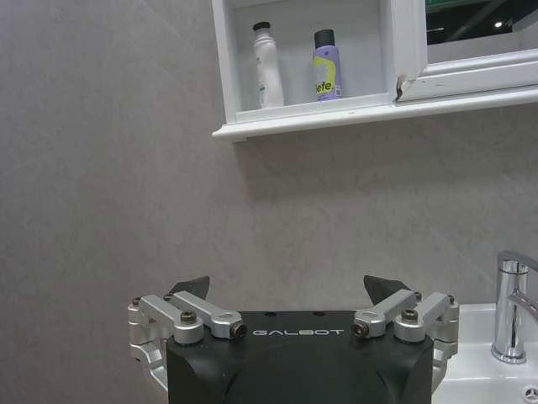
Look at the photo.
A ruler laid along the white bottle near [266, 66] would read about 13.4 centimeters.
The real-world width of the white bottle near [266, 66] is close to 3.8 centimeters.
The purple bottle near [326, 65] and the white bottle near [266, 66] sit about 10.2 centimeters from each other.
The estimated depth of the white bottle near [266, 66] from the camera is 56.3 centimeters.
